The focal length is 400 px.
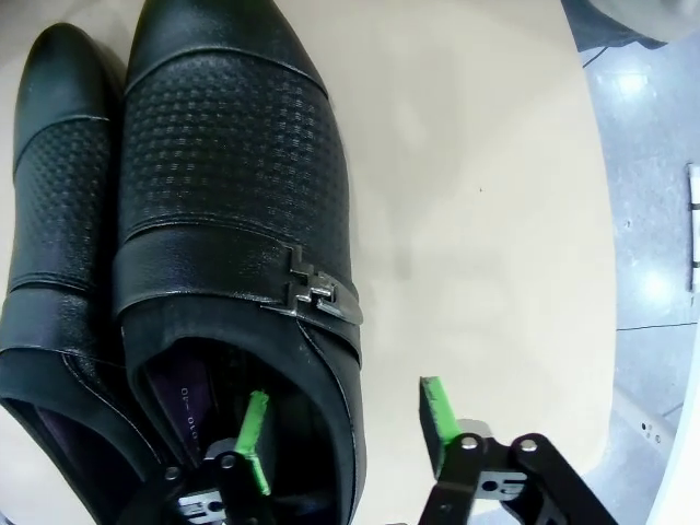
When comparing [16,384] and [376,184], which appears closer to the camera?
[16,384]

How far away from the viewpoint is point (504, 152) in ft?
0.599

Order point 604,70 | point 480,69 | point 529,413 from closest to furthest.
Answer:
1. point 480,69
2. point 529,413
3. point 604,70

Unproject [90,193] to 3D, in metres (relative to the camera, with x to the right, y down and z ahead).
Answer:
(-0.100, -0.031, 0.130)

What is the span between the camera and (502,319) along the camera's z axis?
20.3 centimetres

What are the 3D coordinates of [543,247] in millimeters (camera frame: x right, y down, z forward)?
(104, -13, 194)

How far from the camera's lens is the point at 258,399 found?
118 millimetres

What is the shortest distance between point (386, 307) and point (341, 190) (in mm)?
75

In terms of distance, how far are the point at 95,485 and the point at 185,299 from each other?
11.3 cm

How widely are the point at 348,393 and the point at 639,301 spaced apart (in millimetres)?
1429

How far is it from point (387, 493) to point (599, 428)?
0.507 ft

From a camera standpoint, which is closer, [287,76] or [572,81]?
[287,76]

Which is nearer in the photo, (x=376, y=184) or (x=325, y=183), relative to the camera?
(x=325, y=183)

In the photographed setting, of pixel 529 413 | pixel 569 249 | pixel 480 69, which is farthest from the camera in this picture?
pixel 529 413

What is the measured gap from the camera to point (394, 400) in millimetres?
213

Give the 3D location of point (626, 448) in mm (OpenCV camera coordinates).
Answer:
(1044, 665, 1124)

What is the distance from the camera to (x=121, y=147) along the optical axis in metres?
0.132

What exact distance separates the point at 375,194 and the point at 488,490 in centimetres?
13.8

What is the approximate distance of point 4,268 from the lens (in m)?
0.194

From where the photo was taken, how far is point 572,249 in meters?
0.195

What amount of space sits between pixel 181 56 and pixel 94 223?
7.2 centimetres

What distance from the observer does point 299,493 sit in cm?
12.2

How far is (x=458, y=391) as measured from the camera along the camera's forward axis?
0.212 meters
